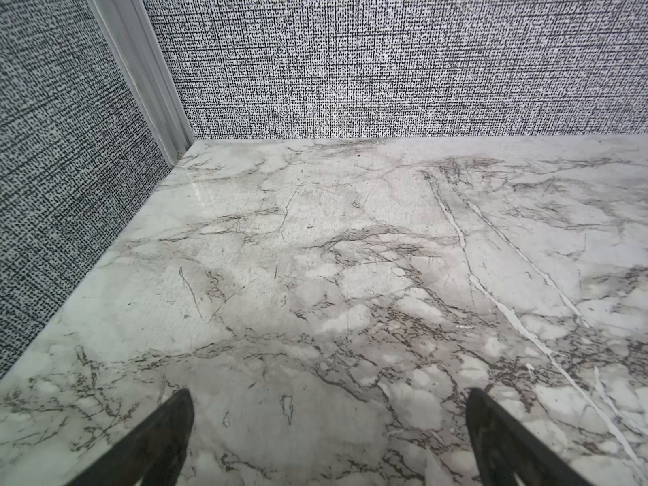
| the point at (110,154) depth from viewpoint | 0.356 m |
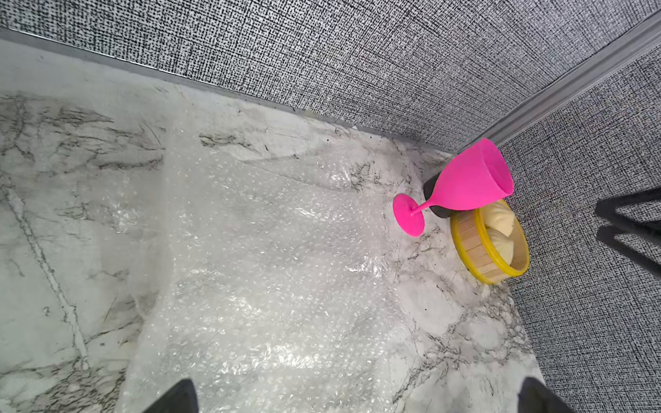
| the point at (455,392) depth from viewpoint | 0.440 m |
